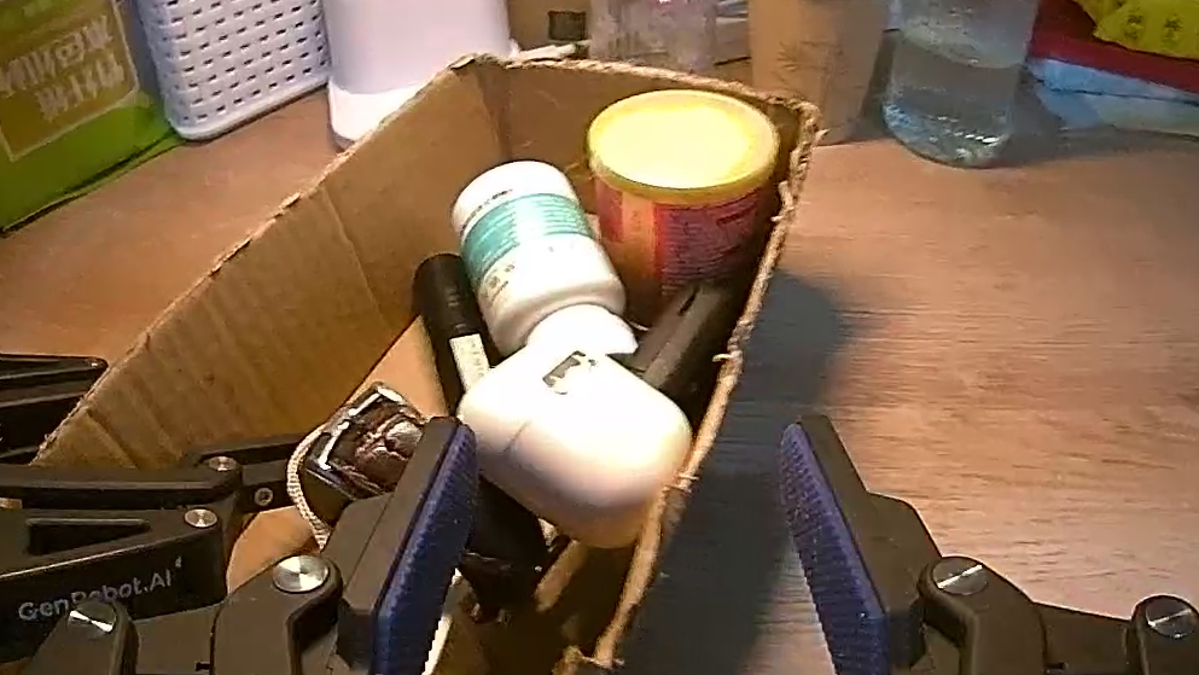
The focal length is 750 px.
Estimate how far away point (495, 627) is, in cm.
16.9
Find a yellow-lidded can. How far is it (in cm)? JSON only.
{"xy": [686, 182], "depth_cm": 20.3}
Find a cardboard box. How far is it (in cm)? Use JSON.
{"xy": [277, 281], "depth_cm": 19.2}
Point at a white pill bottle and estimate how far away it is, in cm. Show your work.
Location: (536, 244)
Edge pixels: (476, 291), (600, 246)
Apparent size = √((600 - 476)² + (291 - 246)²) = 132 px
Actual size ≈ 3.8 cm
Depth = focal length · actual size / apparent size = 750 · 3.8 / 132 = 21.6 cm
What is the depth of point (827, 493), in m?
0.09
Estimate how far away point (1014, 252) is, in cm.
28.1
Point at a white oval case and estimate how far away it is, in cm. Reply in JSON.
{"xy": [577, 438], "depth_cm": 14.4}
